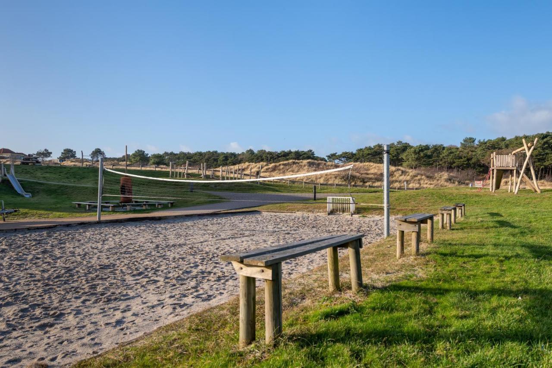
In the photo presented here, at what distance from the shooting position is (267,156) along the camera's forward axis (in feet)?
222

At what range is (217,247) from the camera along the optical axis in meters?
7.73

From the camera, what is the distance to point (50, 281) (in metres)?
5.14

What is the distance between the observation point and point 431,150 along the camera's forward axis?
58.8 meters

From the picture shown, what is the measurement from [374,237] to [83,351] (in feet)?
24.5

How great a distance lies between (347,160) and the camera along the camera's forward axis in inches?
2736

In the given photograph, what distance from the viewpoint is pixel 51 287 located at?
4863mm

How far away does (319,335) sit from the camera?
110 inches

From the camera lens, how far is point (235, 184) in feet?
116

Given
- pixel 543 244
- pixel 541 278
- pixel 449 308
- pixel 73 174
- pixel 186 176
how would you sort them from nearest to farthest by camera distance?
1. pixel 449 308
2. pixel 541 278
3. pixel 543 244
4. pixel 73 174
5. pixel 186 176

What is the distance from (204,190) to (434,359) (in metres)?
28.2

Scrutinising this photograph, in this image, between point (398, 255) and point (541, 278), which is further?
point (398, 255)

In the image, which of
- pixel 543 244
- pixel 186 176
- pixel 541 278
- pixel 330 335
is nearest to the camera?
pixel 330 335

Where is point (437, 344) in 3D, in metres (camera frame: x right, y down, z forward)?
(1.15, 1.14, 2.59)

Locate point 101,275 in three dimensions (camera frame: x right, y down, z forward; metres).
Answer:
(-2.65, 1.38, 5.53)

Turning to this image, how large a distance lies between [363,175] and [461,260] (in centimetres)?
4151

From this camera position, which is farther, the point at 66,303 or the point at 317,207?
the point at 317,207

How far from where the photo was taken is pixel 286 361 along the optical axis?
7.99ft

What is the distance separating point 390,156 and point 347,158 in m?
9.48

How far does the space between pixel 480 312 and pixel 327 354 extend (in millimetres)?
1561

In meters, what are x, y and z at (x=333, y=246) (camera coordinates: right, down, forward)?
(0.59, 0.65, 3.78)

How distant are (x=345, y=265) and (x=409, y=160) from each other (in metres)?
55.4

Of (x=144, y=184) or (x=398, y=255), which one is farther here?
(x=144, y=184)
